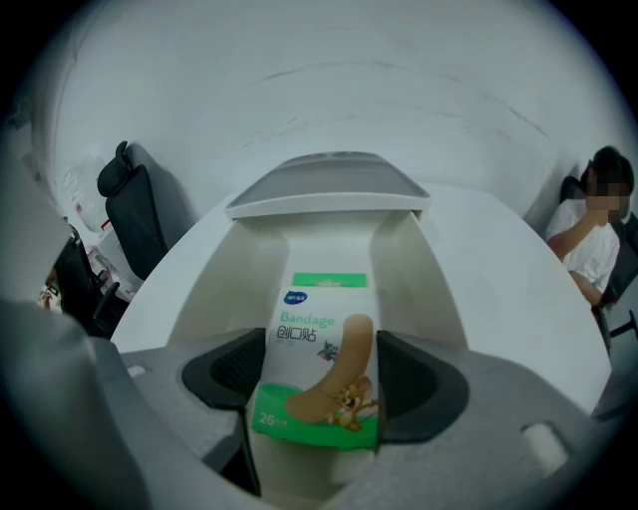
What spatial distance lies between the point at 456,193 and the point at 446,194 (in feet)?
0.17

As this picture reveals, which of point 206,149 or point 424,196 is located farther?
point 206,149

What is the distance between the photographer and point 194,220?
0.56 m

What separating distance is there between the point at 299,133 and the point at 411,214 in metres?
0.40

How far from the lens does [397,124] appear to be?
0.29 m

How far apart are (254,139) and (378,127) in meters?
0.35

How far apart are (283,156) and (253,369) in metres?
0.48

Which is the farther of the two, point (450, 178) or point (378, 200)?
point (450, 178)

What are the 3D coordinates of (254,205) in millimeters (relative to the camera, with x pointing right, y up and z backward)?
(-60, 45, -126)

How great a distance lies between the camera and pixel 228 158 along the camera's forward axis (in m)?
0.39

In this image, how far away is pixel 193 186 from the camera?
454 mm

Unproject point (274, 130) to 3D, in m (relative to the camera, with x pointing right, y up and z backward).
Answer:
(-0.127, 0.347, -0.337)

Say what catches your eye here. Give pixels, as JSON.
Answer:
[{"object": "package", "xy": [322, 333]}]

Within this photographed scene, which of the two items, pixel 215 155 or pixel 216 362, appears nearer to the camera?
pixel 216 362

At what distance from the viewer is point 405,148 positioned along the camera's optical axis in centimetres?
33.6

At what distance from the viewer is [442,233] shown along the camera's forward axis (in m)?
0.21

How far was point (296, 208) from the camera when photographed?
0.407 feet

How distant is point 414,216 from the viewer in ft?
0.37
